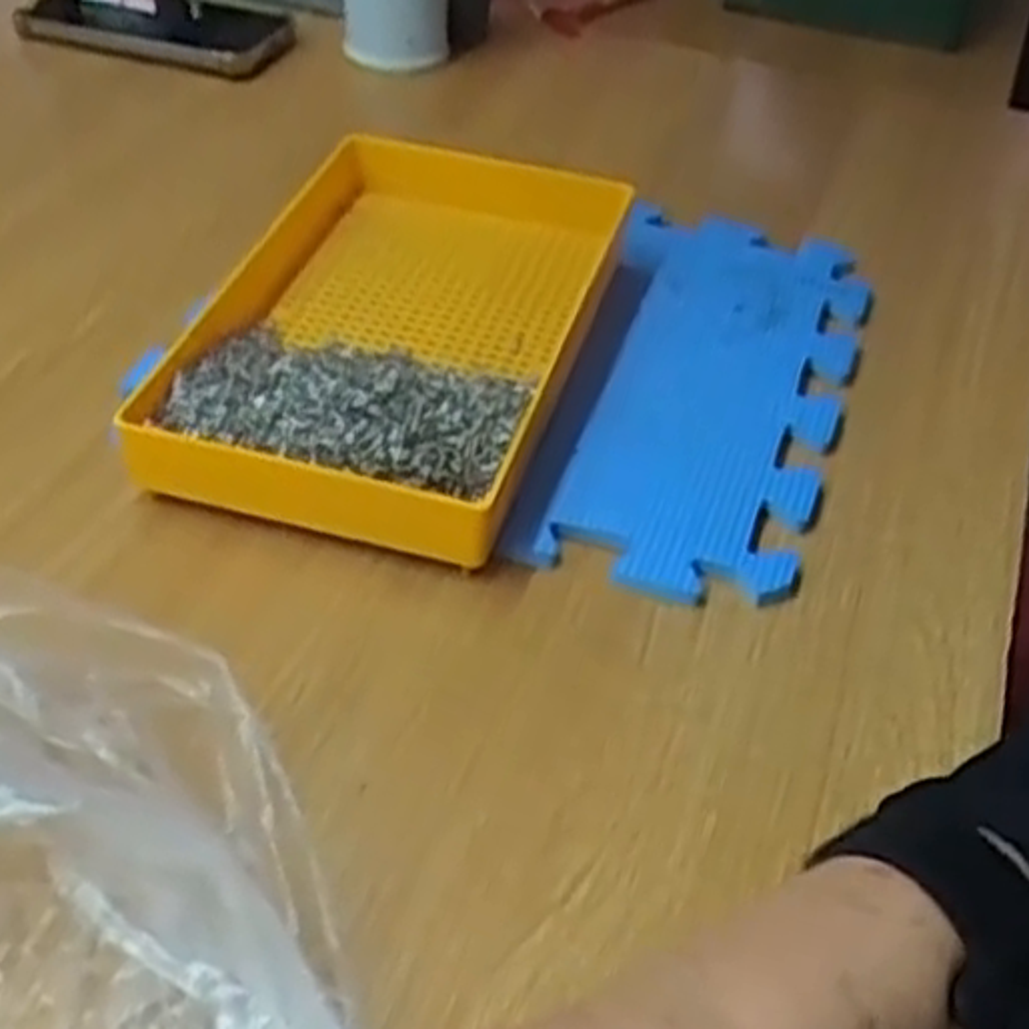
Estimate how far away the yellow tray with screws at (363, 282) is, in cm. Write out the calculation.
Opposite edges: (117, 408), (512, 504)
True size ≈ 17.5 cm
Size in pixels = √((512 - 117)² + (504 - 408)²) = 406 px
Focal length ≈ 1360 px
Distance from the camera = focal length × true size / size in pixels = 1360 × 17.5 / 406 = 58.6 cm
